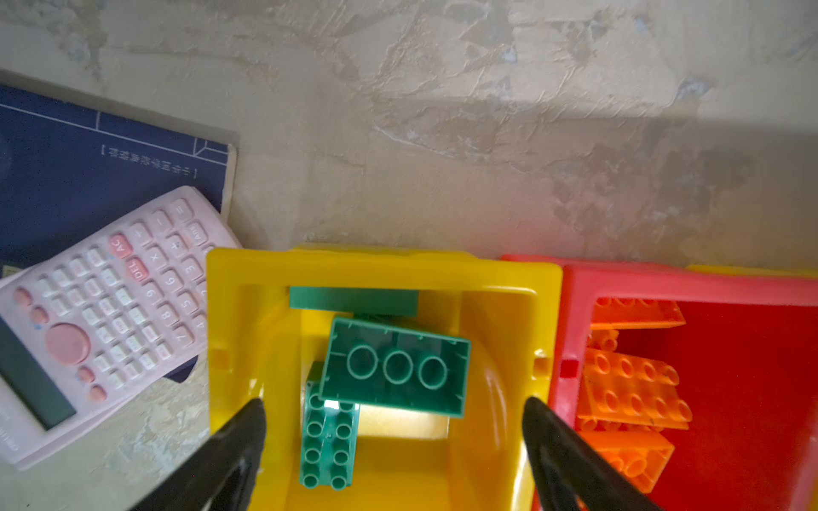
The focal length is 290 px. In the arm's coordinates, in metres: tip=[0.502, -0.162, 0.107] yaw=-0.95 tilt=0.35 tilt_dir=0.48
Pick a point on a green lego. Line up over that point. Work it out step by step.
Green lego: pixel (393, 366)
Where the gripper would land: (386, 346)
Offset right in the image ≈ 0.003 m
Offset up in the image ≈ -0.010 m
Image right, in the arm's axes = (cos(yaw), sin(yaw)) = (cos(-0.95), sin(-0.95)) = (0.582, -0.813)
Image up, in the arm's axes = (-sin(yaw), cos(yaw)) = (0.813, 0.582)
Move = offset right · image right + offset up · image up = 0.003 · (0.582, -0.813) + (-0.010) · (0.813, 0.582) = (-0.006, -0.008) m
New position = tip + move = (0.502, -0.162) + (-0.006, -0.008) = (0.496, -0.170) m
Distance to move = √((-0.006)² + (-0.008)²) = 0.010 m
Lined up already (within 0.02 m)? 0.010 < 0.02, so yes
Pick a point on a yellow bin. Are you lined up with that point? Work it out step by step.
Yellow bin: pixel (430, 462)
Where the gripper would land: (386, 346)
Offset right in the image ≈ 0.031 m
Offset up in the image ≈ -0.098 m
Image right, in the arm's axes = (cos(yaw), sin(yaw)) = (cos(-0.95), sin(-0.95)) = (0.582, -0.813)
Image up, in the arm's axes = (-sin(yaw), cos(yaw)) = (0.813, 0.582)
Move = offset right · image right + offset up · image up = 0.031 · (0.582, -0.813) + (-0.098) · (0.813, 0.582) = (-0.062, -0.082) m
New position = tip + move = (0.502, -0.162) + (-0.062, -0.082) = (0.440, -0.244) m
Distance to move = √((-0.062)² + (-0.082)²) = 0.103 m
Lined up (within 0.02 m)? 0.103 ≥ 0.02, so no
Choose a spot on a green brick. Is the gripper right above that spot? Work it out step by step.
Green brick: pixel (390, 302)
Where the gripper would land: (386, 346)
Offset right in the image ≈ 0.002 m
Offset up in the image ≈ 0.018 m
Image right, in the arm's axes = (cos(yaw), sin(yaw)) = (cos(-0.95), sin(-0.95)) = (0.582, -0.813)
Image up, in the arm's axes = (-sin(yaw), cos(yaw)) = (0.813, 0.582)
Move = offset right · image right + offset up · image up = 0.002 · (0.582, -0.813) + 0.018 · (0.813, 0.582) = (0.016, 0.009) m
New position = tip + move = (0.502, -0.162) + (0.016, 0.009) = (0.518, -0.153) m
Distance to move = √(0.016² + 0.009²) = 0.018 m
Lined up (within 0.02 m)? 0.018 < 0.02, so yes
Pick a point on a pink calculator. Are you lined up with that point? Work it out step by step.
Pink calculator: pixel (103, 313)
Where the gripper would land: (386, 346)
Offset right in the image ≈ -0.146 m
Offset up in the image ≈ 0.013 m
Image right, in the arm's axes = (cos(yaw), sin(yaw)) = (cos(-0.95), sin(-0.95)) = (0.582, -0.813)
Image up, in the arm's axes = (-sin(yaw), cos(yaw)) = (0.813, 0.582)
Move = offset right · image right + offset up · image up = -0.146 · (0.582, -0.813) + 0.013 · (0.813, 0.582) = (-0.074, 0.126) m
New position = tip + move = (0.502, -0.162) + (-0.074, 0.126) = (0.428, -0.036) m
Distance to move = √((-0.074)² + 0.126²) = 0.146 m
Lined up (within 0.02 m)? 0.146 ≥ 0.02, so no
